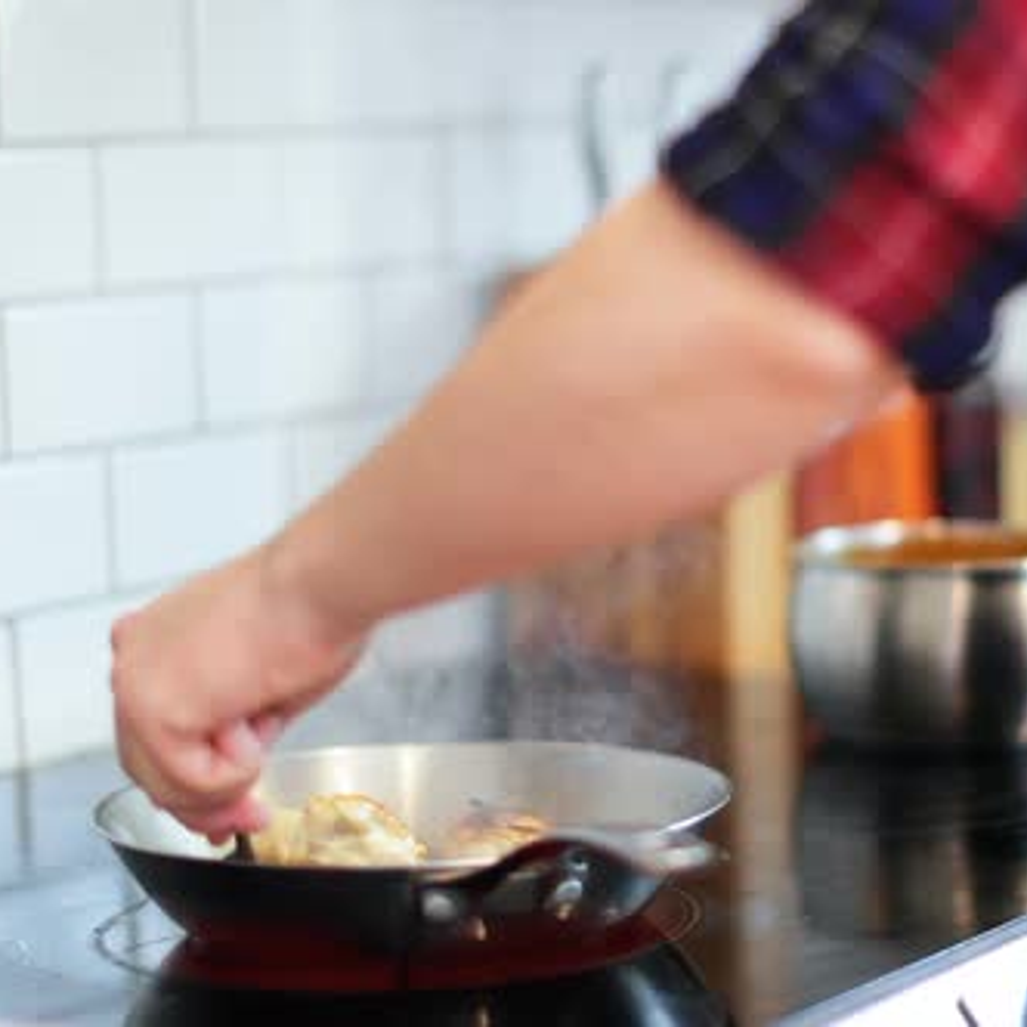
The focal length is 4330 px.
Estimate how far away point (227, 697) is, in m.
1.76
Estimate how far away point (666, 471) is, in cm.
157.0
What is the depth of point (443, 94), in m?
2.84
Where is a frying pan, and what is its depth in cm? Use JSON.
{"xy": [437, 898], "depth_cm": 190.8}
